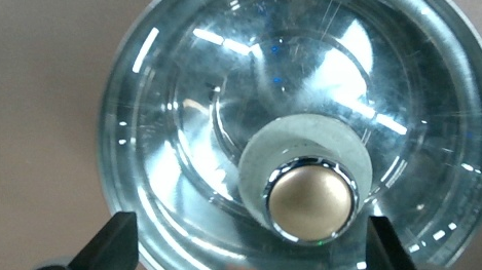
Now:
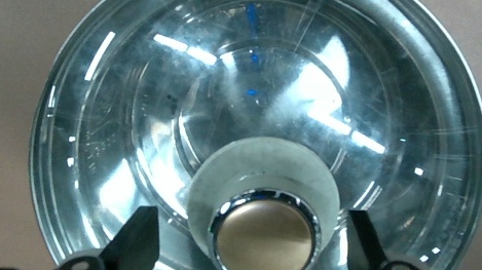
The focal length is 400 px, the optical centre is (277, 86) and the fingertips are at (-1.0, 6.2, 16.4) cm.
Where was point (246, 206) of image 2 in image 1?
[293, 172]
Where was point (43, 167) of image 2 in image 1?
[106, 147]
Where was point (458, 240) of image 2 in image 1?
[473, 217]
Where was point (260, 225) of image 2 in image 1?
[306, 187]
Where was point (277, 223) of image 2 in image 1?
[321, 185]
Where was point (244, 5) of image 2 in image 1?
out of view
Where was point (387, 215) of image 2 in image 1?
[409, 190]
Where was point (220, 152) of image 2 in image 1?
[266, 127]
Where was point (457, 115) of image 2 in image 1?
[476, 94]
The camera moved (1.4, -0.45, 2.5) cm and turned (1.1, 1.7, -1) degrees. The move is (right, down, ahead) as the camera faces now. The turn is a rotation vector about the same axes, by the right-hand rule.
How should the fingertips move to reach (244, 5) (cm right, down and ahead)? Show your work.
Same point in image 1: out of view, so can't triangulate
Estimated depth ≈ 20.9 cm
Right of the camera = (x − centre x) × depth / focal length = (244 − 277) × 20.9 / 400 = -1.7 cm
Down from the camera = (y − centre y) × depth / focal length = (5 − 86) × 20.9 / 400 = -4.2 cm
From the fingertips = (right, down, depth) − fingertips = (-1.7, -4.2, 20.9) − (-1.0, 6.2, 16.4) = (-0.7, -10.4, 4.5) cm
If I closed now, would that point be between the fingertips? no
